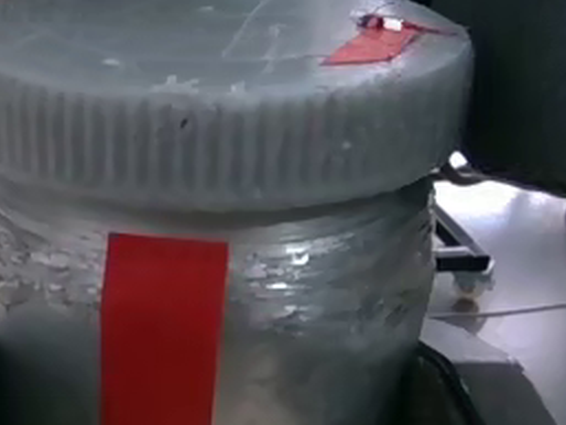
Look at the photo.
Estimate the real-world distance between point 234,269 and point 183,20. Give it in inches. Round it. 1
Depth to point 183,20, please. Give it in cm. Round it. 8
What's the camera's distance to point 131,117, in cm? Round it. 6
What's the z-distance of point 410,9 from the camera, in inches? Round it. 3
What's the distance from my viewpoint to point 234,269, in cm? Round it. 7
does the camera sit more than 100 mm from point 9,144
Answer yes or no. No
